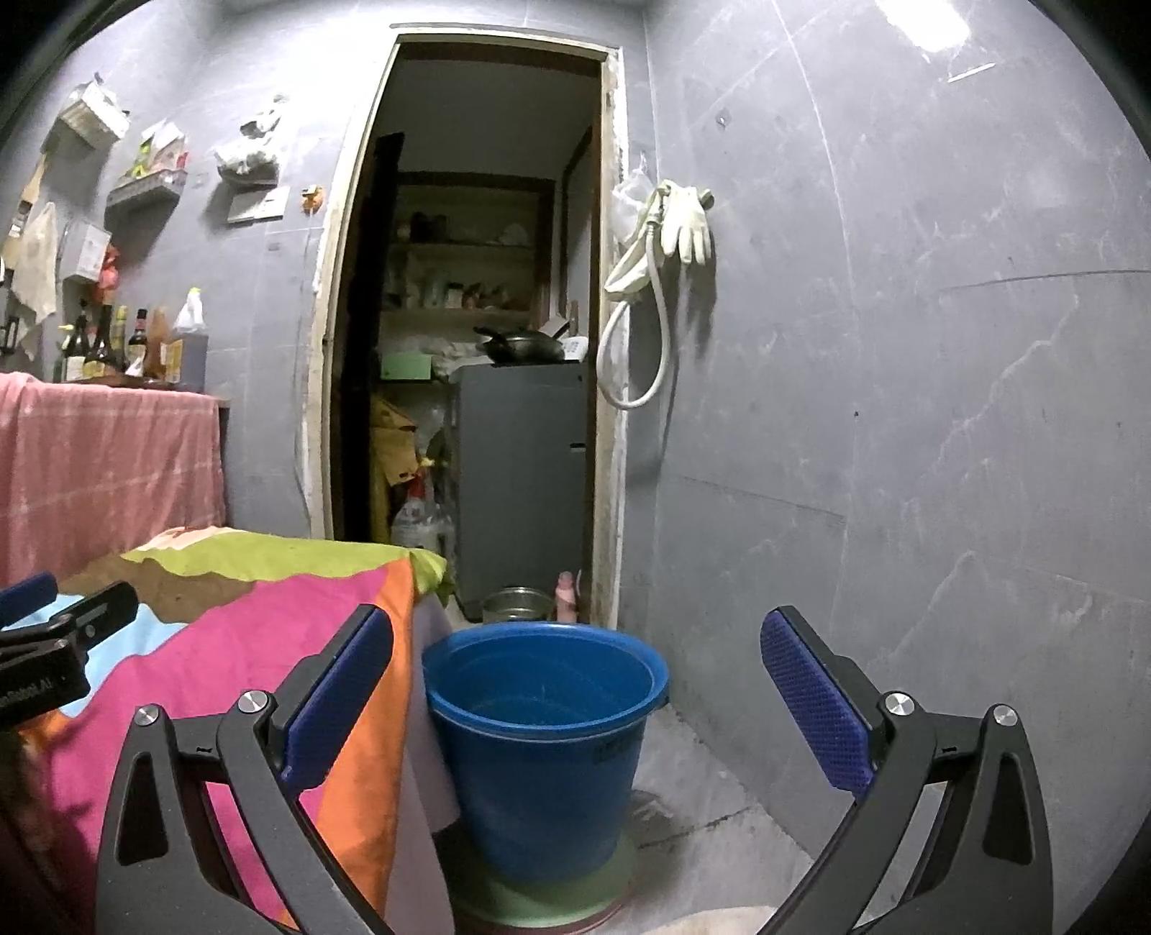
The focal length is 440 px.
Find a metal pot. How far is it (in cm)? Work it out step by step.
Position in the image: (521, 345)
Edges: (483, 344), (563, 351)
Size in pixels = √((563 − 483)² + (351 − 344)²) = 80 px
Physical size ≈ 29.6 cm
Distance = focal length × physical size / size in pixels = 440 × 29.6 / 80 = 162.8 cm
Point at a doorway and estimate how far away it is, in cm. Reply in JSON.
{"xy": [457, 222], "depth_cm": 204.3}
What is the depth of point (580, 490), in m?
1.452
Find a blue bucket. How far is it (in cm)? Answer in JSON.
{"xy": [541, 712], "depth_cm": 55.6}
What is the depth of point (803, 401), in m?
0.603
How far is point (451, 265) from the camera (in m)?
2.066
